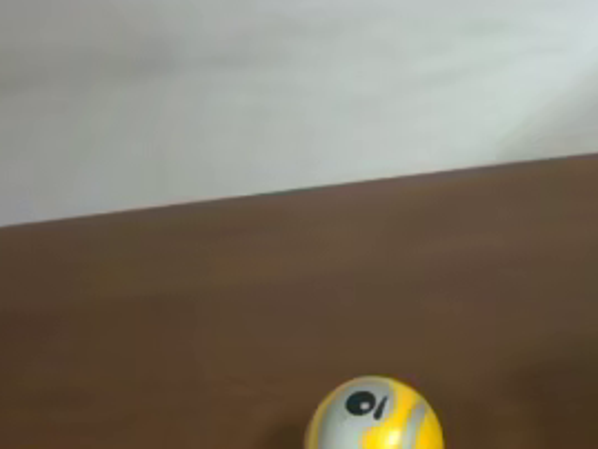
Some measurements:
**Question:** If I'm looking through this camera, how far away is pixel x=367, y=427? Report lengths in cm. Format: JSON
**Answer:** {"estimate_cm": 27.6}

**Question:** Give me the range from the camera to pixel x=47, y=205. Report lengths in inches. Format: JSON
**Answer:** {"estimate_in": 26.5}

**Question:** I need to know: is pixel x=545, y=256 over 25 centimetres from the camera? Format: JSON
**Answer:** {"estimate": true}

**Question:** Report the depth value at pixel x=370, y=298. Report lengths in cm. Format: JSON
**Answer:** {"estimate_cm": 46.5}

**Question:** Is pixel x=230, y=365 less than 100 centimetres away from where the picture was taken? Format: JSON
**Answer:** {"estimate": true}

